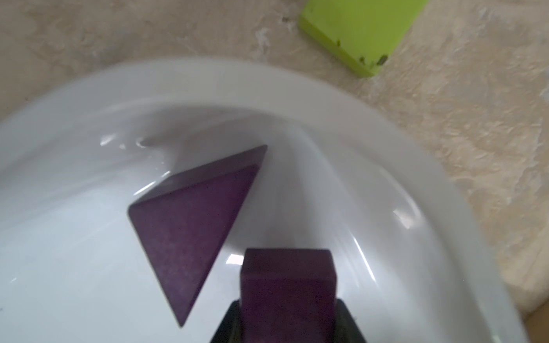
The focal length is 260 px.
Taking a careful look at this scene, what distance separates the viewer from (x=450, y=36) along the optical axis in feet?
0.28

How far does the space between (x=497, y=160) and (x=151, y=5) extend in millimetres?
137

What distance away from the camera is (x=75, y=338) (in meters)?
0.13

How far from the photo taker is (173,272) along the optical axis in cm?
8.2

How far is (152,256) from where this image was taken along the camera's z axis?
3.17 inches

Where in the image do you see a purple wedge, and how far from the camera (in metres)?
(192, 225), 0.077 metres

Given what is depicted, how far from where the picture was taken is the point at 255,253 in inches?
3.37

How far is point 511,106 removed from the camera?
0.298ft

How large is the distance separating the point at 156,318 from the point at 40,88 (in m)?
0.10

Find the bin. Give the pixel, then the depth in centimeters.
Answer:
(453,193), 10.2 centimeters

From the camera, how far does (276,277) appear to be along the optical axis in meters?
0.07

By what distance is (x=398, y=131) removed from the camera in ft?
0.31

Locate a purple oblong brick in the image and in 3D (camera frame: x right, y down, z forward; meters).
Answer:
(287,291), at (0.004, 0.032, 0.075)

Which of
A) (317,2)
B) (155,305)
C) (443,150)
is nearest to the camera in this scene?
(317,2)

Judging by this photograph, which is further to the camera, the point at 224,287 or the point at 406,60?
the point at 224,287

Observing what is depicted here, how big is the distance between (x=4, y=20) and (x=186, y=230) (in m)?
0.10

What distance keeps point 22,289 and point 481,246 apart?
0.638 feet

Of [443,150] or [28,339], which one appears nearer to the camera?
[443,150]

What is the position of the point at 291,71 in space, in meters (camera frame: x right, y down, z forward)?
(0.006, -0.033, 0.091)

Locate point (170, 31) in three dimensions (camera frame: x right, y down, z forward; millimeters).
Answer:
(-36, -45, 91)
